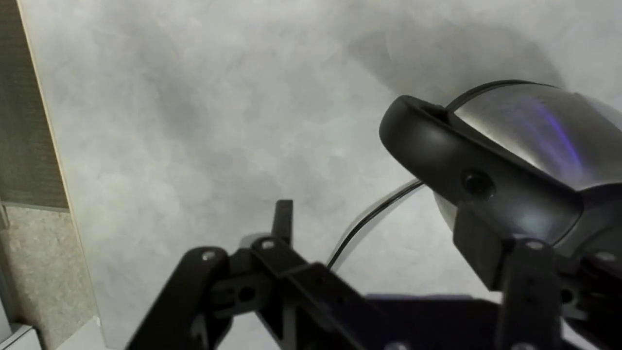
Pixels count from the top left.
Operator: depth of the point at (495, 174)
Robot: About 20.0 cm
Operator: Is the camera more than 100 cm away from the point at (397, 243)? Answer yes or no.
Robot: No
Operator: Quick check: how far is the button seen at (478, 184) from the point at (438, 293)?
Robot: About 34.1 cm
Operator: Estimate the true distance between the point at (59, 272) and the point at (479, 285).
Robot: About 210.7 cm
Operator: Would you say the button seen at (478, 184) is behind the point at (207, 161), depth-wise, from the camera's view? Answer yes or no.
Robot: No
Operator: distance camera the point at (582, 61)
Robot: About 37.3 cm
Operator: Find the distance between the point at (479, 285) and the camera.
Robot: About 47.4 cm
